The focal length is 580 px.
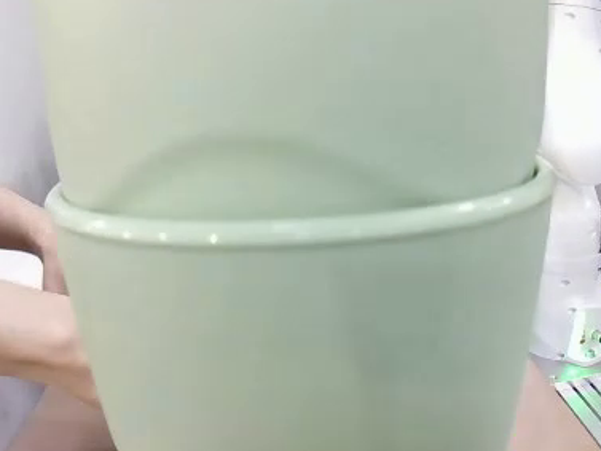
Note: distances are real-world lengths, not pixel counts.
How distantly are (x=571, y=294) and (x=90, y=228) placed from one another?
88.4cm

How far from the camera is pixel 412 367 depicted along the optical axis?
0.070 meters

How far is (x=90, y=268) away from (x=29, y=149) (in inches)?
117.75

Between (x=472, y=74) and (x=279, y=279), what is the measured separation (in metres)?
0.032

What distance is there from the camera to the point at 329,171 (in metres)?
0.062

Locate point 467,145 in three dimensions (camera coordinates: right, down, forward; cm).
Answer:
(1.9, -0.9, 6.5)

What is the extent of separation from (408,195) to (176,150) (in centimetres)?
2.6

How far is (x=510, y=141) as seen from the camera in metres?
0.068

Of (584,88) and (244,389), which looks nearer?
(244,389)

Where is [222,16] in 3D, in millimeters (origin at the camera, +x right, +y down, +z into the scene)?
(-8, -22, 57)

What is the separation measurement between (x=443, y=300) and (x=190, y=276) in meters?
0.030

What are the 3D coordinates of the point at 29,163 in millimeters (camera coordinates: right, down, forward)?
(-1367, -333, 2707)

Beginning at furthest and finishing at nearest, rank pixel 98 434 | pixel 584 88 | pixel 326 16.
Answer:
pixel 584 88
pixel 98 434
pixel 326 16

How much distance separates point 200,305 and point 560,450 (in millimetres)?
509

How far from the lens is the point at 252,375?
0.068 metres

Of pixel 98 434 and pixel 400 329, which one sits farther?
pixel 98 434

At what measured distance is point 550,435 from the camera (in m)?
0.489

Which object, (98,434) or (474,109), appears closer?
(474,109)

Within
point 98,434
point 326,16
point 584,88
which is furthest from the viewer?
point 584,88

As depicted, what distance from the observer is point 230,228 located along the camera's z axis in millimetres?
63

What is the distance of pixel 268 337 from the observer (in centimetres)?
6.6

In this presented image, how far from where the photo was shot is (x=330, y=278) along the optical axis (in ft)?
0.209

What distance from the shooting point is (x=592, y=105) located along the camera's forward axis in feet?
2.294
